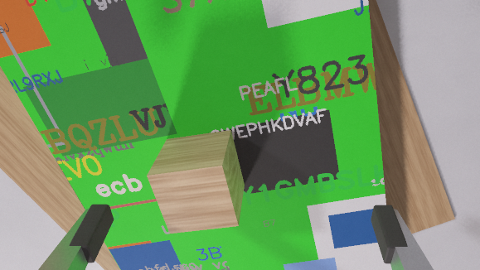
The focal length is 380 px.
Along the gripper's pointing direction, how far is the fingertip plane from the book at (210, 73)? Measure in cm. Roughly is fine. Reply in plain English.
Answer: The approach-axis offset between the TCP and the book at (210, 73) is 4 cm.
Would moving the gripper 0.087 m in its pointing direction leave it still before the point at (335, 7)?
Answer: no
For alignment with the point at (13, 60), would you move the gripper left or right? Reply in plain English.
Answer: For alignment with the point at (13, 60), the direction of travel is left.
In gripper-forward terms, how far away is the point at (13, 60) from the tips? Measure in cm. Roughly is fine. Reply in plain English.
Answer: The point at (13, 60) lies ahead of the gripper tips, along the gripper axis, by 4 cm.
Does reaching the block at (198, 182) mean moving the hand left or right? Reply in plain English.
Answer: To reach the block at (198, 182), the hand has to go left.
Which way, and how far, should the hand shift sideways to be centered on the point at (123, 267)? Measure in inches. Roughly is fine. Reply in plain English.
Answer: For the fingers to line up with the point at (123, 267), the hand should shift 3 in to the left.
